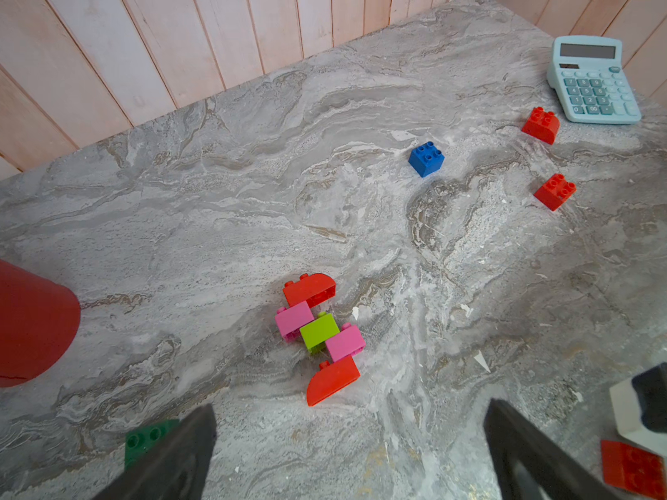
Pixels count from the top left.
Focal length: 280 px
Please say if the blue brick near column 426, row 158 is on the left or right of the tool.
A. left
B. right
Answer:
B. right
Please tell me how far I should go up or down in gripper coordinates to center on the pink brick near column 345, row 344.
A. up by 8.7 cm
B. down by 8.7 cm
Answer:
B. down by 8.7 cm
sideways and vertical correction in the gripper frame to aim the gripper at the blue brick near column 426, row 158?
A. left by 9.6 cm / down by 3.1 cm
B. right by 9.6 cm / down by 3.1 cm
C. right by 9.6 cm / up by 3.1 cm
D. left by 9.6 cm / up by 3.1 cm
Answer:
C. right by 9.6 cm / up by 3.1 cm
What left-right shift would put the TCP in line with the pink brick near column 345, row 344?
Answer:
left by 0.4 cm
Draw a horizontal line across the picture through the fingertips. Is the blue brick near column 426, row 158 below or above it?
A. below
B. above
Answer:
B. above
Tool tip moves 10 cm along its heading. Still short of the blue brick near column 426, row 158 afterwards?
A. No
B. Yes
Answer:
B. Yes
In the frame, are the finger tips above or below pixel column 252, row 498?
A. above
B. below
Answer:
A. above
